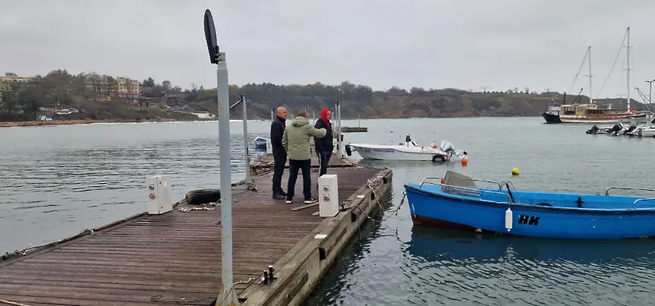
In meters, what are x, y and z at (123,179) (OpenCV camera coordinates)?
(-9.94, 1.29, 22.55)

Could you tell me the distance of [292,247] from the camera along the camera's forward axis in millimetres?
6684

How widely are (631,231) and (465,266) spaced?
158 inches

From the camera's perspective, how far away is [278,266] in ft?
19.1

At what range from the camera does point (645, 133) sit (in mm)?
49219

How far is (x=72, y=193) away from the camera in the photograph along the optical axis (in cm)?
1867

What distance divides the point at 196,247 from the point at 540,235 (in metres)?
7.03

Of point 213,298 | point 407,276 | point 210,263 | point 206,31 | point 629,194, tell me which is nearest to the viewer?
point 206,31

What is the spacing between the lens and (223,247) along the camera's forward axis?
14.2 ft

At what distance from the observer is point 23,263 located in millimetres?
6035

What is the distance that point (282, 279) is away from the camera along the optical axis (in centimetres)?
531

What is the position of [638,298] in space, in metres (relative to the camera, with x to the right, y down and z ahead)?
(4.63, 2.15, 6.89)

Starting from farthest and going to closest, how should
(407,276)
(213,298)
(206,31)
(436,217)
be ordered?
1. (436,217)
2. (407,276)
3. (213,298)
4. (206,31)

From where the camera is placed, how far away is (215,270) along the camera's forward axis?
5648mm

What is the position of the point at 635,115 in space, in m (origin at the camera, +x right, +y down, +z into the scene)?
(50.38, -6.08, 75.75)

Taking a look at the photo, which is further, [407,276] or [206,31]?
[407,276]

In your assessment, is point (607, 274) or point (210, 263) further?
point (607, 274)

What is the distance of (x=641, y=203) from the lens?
10164mm

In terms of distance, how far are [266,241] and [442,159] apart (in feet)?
76.5

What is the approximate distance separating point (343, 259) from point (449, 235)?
2.97m

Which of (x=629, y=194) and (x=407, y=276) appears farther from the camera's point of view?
(x=629, y=194)

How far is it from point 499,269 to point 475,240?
1.75m

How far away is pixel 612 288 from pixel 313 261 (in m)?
4.80
